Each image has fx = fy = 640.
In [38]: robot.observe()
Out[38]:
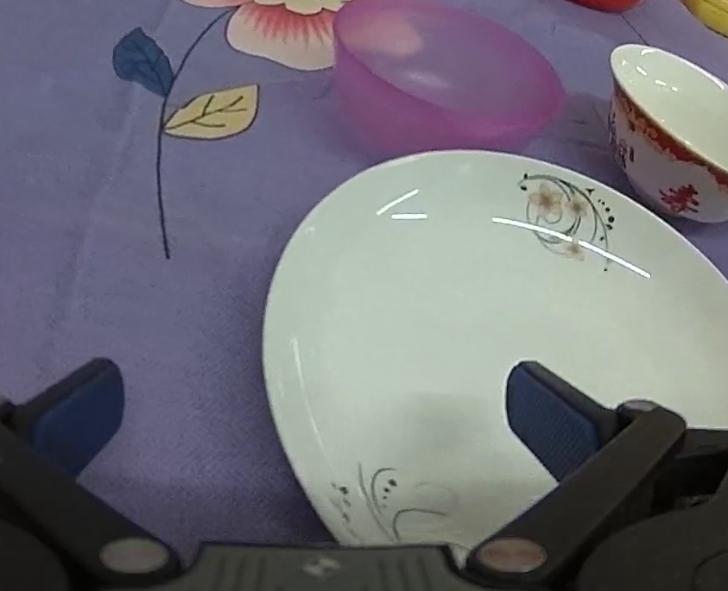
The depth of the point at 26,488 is 70 millimetres.
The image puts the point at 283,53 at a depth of 290 millimetres.
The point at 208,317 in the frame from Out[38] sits 186 millimetres from the camera.
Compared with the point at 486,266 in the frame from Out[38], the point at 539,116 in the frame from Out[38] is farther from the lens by 34 millimetres.
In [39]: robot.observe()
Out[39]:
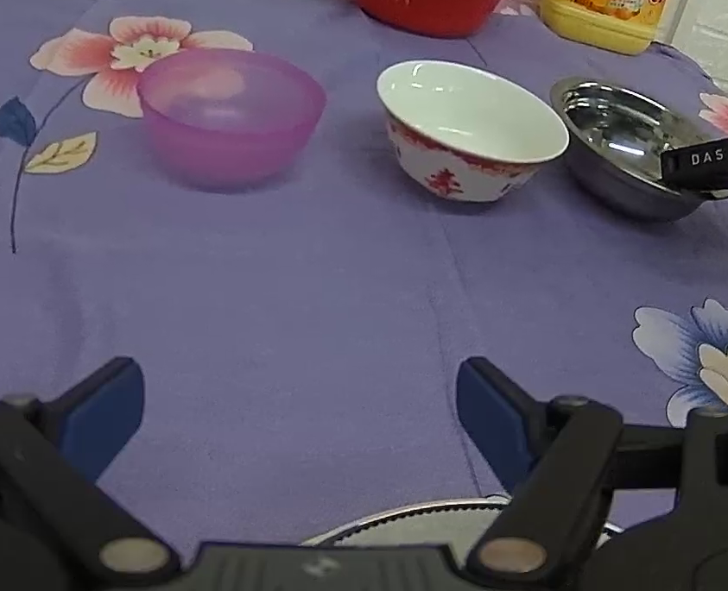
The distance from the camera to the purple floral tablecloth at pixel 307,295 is 283 millimetres.
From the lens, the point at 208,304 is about 265 millimetres away.
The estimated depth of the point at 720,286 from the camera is 359 millimetres.
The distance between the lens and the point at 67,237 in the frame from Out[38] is 188 millimetres.
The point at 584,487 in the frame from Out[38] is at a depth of 77 millimetres.
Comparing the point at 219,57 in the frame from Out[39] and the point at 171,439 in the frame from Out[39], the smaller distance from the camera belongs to the point at 171,439 in the frame from Out[39].
